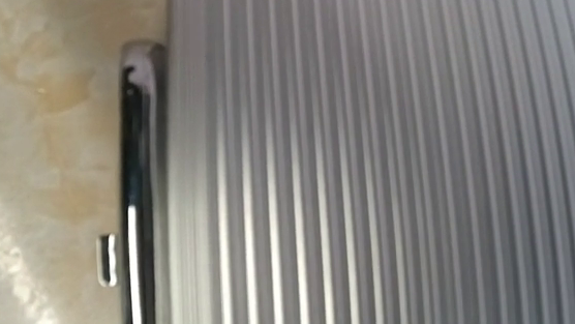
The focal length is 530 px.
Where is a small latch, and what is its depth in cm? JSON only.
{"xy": [108, 260], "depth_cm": 13.5}
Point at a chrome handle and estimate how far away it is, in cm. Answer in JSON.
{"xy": [141, 216], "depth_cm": 9.8}
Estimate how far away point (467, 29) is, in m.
0.113
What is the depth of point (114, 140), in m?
0.161
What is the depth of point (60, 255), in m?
0.152
